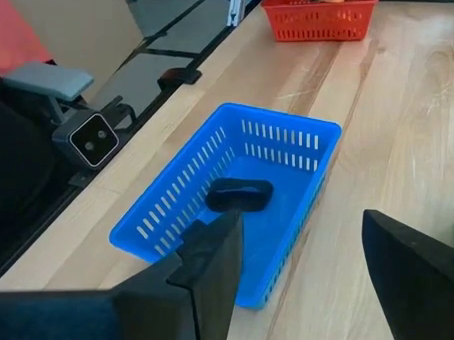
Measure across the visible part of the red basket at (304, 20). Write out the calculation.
True size ≈ 13.6 cm
Edges: (267, 14), (371, 14)
Size in pixels = 371 − 267 = 104 px
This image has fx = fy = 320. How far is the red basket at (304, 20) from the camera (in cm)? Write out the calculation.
Distance from the camera = focal length × true size / size in pixels = 320 × 13.6 / 104 = 41.8 cm
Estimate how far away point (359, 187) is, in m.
0.280
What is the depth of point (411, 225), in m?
0.249
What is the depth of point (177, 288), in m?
0.057
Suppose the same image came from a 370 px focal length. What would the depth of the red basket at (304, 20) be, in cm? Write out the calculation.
Distance from the camera = focal length × true size / size in pixels = 370 × 13.6 / 104 = 48.4 cm
